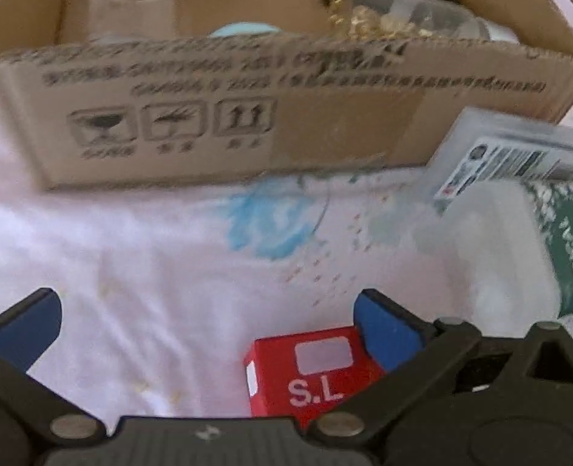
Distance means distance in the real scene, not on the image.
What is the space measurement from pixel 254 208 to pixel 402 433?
12.8 centimetres

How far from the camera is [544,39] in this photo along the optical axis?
0.616 ft

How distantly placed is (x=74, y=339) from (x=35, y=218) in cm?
5.2

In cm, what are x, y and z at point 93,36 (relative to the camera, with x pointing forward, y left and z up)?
(13.5, 6.5, 6.8)

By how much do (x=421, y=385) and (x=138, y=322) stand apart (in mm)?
110

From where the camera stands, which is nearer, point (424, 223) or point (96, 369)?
point (96, 369)

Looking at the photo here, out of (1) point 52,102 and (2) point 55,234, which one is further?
(2) point 55,234

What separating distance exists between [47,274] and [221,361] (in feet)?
0.241

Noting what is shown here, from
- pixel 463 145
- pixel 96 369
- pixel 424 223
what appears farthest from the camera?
pixel 424 223

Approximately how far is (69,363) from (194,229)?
0.070 metres

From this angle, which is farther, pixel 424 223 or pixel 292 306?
pixel 424 223

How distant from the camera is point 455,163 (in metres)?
0.175

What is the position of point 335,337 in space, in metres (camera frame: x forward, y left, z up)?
(0.136, -0.016, -0.032)

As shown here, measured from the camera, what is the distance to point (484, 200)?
16.4 cm

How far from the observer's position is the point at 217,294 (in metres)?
0.165

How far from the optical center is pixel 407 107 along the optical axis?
0.159 m

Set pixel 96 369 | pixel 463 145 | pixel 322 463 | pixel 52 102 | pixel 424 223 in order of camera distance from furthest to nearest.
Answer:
pixel 424 223 → pixel 463 145 → pixel 96 369 → pixel 52 102 → pixel 322 463

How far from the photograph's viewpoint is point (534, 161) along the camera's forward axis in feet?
0.569

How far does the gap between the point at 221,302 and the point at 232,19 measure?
0.145m

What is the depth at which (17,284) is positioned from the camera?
0.490 ft

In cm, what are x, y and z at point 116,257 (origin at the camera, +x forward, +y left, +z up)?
(16.2, 6.4, -1.0)

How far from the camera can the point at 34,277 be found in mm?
152

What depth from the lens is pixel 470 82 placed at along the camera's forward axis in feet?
0.496
